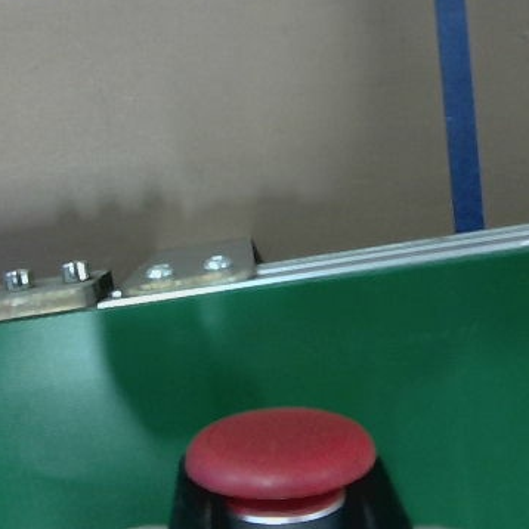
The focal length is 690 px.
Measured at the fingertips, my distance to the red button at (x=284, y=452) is 0.028 meters.
